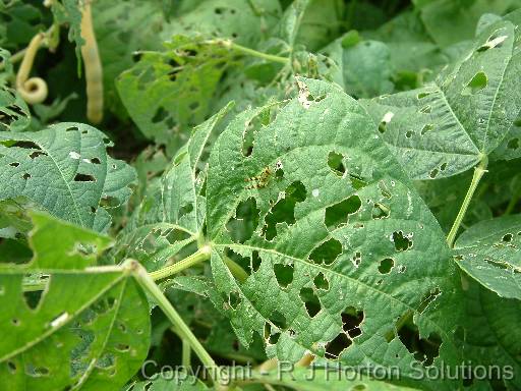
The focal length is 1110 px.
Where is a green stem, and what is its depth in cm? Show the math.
Position in the image: (174, 318)
Endpoints: (130, 261), (219, 383)
Apparent size = sqrt((219 - 130)^2 + (383 - 261)^2) = 151 px
True size ≈ 4.2 cm
Depth = focal length * true size / apparent size = 1110 * 4.2 / 151 = 30.9 cm
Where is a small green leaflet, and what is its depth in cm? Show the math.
Position in the image: (171, 206)
Endpoints: (140, 261), (230, 104)
Apparent size = sqrt((230 - 140)^2 + (261 - 104)^2) = 181 px
True size ≈ 6.2 cm
Depth = focal length * true size / apparent size = 1110 * 6.2 / 181 = 38.0 cm
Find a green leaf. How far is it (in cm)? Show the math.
Position in the image: (326, 238)
Endpoints: (246, 113), (429, 385)
Apparent size = sqrt((429 - 246)^2 + (385 - 113)^2) = 328 px
True size ≈ 10.1 cm
Depth = focal length * true size / apparent size = 1110 * 10.1 / 328 = 34.2 cm
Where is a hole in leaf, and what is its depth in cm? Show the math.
Position in the image: (284, 210)
Endpoints: (265, 236), (302, 184)
Apparent size = sqrt((302 - 265)^2 + (236 - 184)^2) = 64 px
True size ≈ 2.0 cm
Depth = focal length * true size / apparent size = 1110 * 2.0 / 64 = 34.7 cm
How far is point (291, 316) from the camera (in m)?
0.337
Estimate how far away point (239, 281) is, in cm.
35.3
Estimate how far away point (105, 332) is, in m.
0.316
